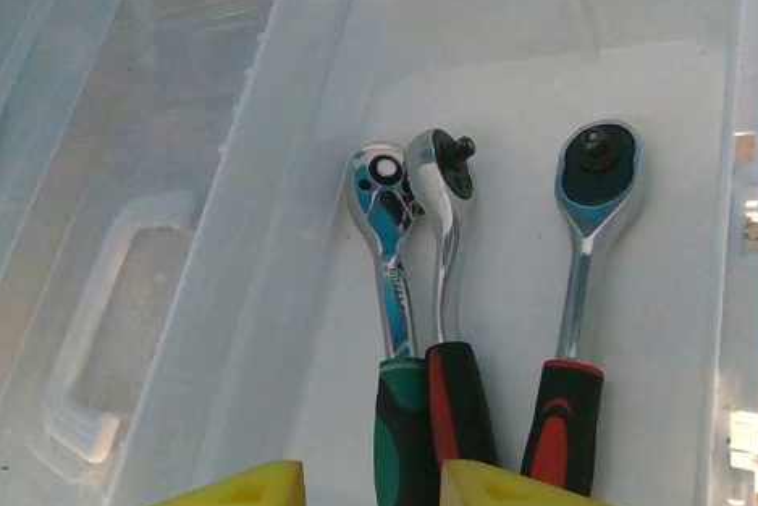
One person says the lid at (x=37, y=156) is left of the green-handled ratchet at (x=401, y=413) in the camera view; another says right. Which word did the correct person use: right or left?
left
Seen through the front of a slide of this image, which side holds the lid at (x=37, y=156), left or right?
left
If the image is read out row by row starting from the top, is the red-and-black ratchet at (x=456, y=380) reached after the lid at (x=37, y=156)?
yes
